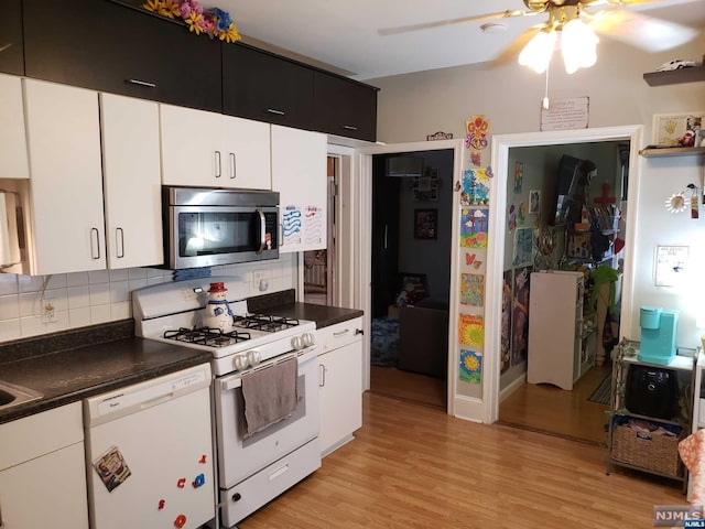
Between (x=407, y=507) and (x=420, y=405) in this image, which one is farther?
(x=420, y=405)

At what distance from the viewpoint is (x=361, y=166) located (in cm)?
426

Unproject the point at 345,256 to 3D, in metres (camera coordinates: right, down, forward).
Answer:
(-0.06, -0.07, 4.38)

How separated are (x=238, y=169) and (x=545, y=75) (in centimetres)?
211

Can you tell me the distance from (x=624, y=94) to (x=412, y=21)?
1402 millimetres

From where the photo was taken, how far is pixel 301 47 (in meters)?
3.41

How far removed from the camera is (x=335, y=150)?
4.12 metres

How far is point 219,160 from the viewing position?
277 cm

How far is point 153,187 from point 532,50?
5.85 ft

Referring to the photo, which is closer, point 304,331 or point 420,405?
point 304,331

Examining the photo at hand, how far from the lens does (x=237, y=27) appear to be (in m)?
3.02

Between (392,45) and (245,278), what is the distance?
1772 mm

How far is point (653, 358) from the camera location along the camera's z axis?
296cm

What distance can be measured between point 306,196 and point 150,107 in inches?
47.2

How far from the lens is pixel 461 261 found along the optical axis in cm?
390

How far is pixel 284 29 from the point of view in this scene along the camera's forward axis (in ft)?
10.0

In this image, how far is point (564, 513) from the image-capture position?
108 inches

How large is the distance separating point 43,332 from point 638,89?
3.51 meters

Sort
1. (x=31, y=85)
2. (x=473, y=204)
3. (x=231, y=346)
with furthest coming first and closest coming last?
1. (x=473, y=204)
2. (x=231, y=346)
3. (x=31, y=85)

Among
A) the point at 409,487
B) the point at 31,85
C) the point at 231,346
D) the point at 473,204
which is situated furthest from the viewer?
the point at 473,204

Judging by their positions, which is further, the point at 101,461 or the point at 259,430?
the point at 259,430

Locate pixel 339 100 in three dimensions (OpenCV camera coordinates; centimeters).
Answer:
(-9, -113, 362)

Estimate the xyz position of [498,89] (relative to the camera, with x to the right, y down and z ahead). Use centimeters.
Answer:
(102, -122, 364)
